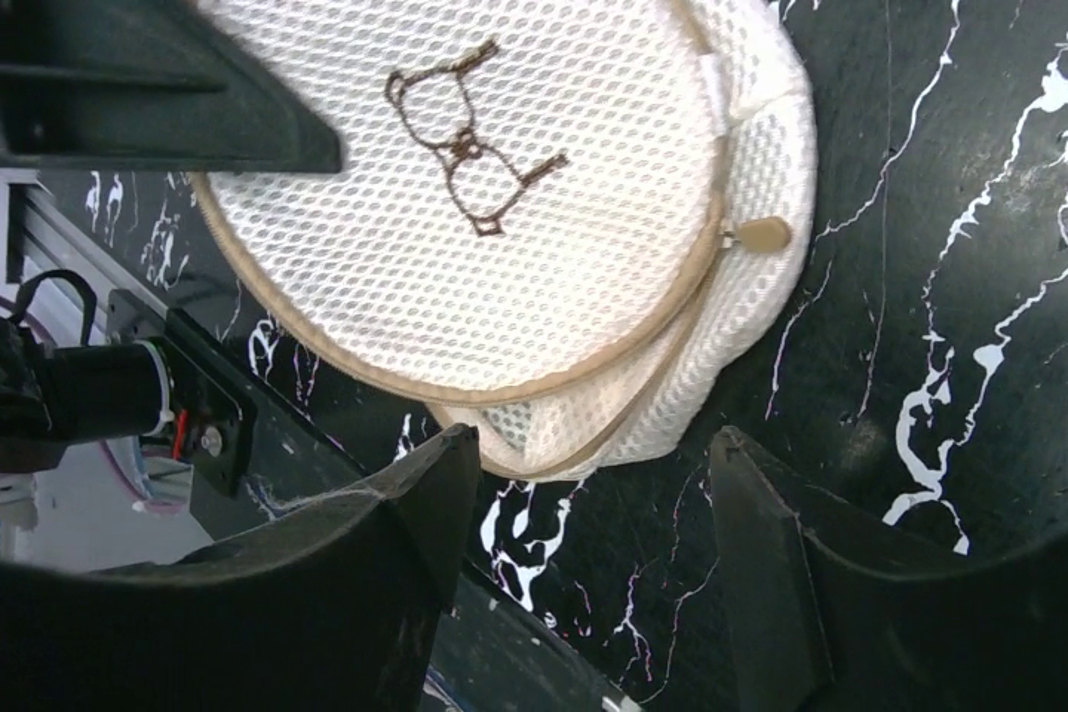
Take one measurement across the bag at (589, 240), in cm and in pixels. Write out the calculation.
Real size ≈ 18.3 cm
Endpoints: (217, 240), (806, 240)
Size in the image = 806 - 217 = 589 px
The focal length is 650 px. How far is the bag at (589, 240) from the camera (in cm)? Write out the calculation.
Depth = focal length · real size / size in the image = 650 · 18.3 / 589 = 20.2 cm
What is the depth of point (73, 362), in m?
0.39
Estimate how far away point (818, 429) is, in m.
0.20
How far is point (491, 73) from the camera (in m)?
0.18
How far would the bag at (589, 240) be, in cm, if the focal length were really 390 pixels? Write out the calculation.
Depth = focal length · real size / size in the image = 390 · 18.3 / 589 = 12.1 cm
